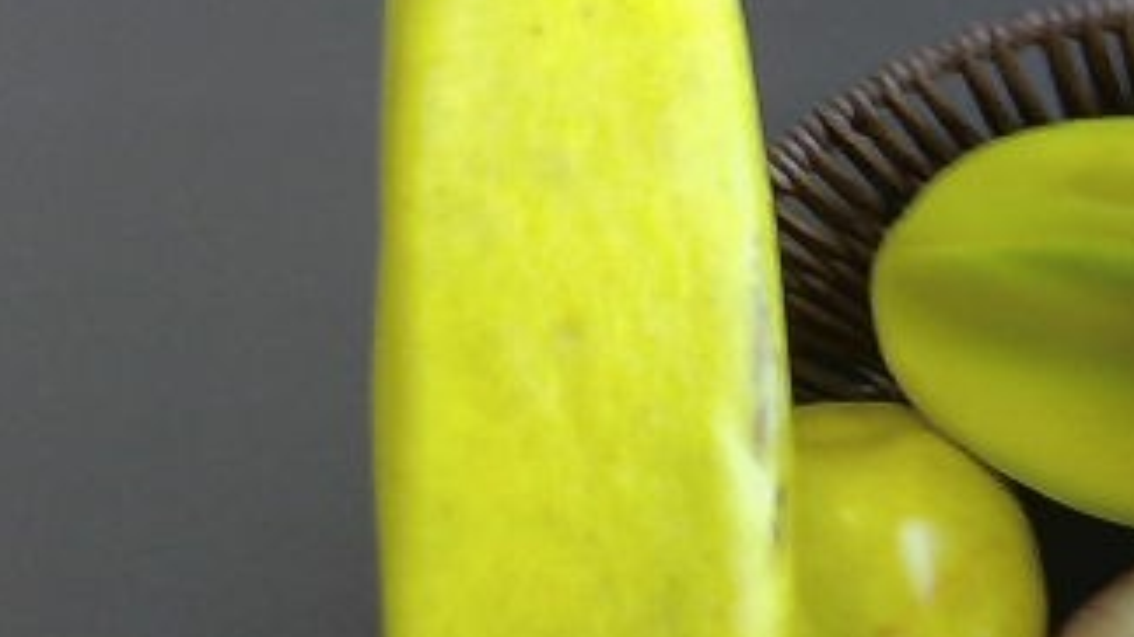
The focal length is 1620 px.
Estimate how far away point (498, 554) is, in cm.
11.2
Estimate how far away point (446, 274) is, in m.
0.113
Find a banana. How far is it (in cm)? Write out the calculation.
Pixel: (582, 351)
Endpoints: (379, 311), (778, 311)
Apparent span = 778 − 379 = 399 px
Real span ≈ 2.8 cm
Depth = focal length × real span ÷ apparent span = 1620 × 2.8 ÷ 399 = 11.4 cm
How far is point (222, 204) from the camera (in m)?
0.445
